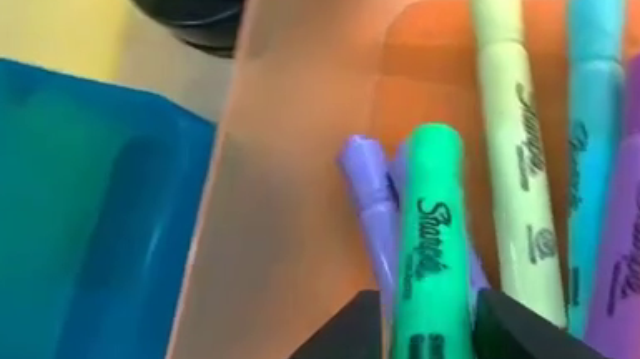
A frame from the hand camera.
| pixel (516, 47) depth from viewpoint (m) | 0.175 |
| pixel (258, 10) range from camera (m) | 0.172 |
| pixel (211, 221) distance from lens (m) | 0.169 |
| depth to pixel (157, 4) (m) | 0.239 |
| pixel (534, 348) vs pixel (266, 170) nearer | pixel (534, 348) |
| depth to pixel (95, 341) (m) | 0.268 |
